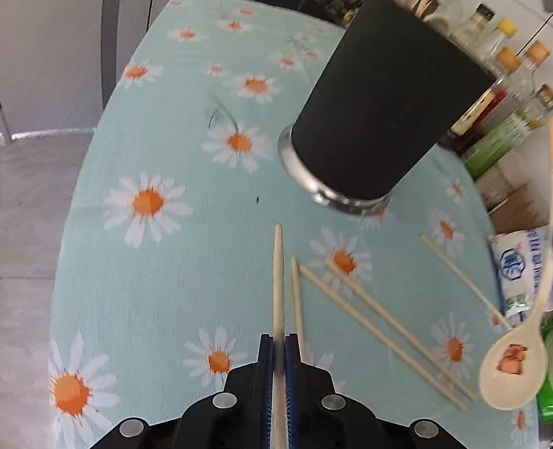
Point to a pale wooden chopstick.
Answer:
(278, 275)

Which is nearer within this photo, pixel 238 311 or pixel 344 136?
pixel 238 311

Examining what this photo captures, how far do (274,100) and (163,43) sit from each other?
0.592ft

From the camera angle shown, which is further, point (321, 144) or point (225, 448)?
point (321, 144)

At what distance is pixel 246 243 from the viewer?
200 millimetres

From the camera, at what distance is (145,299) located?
158mm

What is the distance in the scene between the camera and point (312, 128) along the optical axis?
0.225 metres

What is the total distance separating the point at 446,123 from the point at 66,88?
4.818 ft

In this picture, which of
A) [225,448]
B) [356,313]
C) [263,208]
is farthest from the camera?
[263,208]

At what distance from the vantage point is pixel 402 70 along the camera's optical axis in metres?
0.151

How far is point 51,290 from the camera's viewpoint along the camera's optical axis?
2.828ft

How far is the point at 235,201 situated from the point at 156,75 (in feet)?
0.614

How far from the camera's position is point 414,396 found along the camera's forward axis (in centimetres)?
17.6

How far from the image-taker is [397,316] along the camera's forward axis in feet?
0.683

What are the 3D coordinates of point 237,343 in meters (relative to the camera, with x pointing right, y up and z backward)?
(-0.023, -0.068, -0.162)

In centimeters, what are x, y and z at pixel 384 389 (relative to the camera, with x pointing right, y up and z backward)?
(7.5, -11.1, -17.3)

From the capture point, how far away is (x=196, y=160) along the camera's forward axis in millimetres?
226
